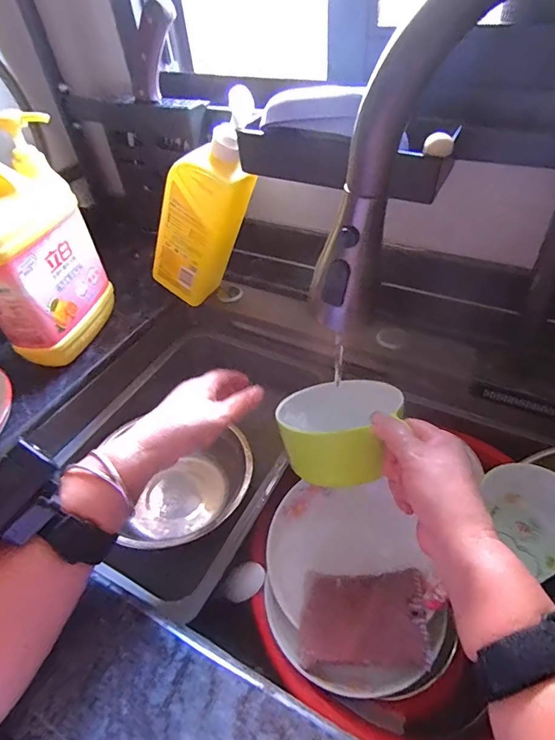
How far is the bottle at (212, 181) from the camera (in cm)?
49.5
